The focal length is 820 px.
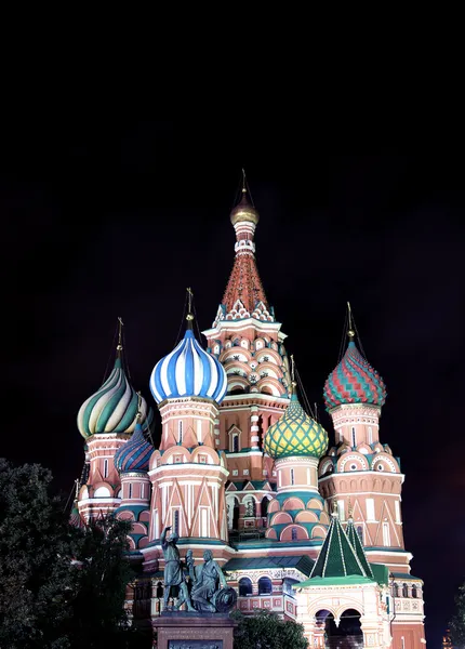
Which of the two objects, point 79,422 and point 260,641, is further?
point 79,422

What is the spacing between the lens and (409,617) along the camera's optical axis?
36.0 m

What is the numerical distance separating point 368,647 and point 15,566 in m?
12.0

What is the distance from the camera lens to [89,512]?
42250 millimetres

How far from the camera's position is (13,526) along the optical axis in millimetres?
21375

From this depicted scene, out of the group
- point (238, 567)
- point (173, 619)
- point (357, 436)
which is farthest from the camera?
point (357, 436)

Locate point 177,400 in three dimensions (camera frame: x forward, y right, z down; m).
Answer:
(35.72, -2.38, 3.33)

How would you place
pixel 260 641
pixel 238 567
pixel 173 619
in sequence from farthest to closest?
pixel 238 567
pixel 260 641
pixel 173 619

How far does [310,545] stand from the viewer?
33.4 metres

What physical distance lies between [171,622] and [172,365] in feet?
59.0

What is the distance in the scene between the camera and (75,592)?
23.2m

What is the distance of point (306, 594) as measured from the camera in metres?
27.0

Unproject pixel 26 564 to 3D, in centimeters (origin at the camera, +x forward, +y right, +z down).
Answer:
(2070, -521, 606)

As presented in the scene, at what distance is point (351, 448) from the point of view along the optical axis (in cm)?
3909

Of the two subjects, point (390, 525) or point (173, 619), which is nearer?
point (173, 619)

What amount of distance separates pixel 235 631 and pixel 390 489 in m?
17.0

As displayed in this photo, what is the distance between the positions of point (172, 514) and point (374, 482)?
1021 centimetres

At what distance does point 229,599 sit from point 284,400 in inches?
901

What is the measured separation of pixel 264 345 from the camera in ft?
142

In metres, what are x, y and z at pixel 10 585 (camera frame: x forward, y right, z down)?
(20.30, -5.51, 6.47)

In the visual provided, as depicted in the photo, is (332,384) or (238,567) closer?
(238,567)

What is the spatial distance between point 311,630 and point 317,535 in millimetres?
7263

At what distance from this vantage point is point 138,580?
33625 millimetres
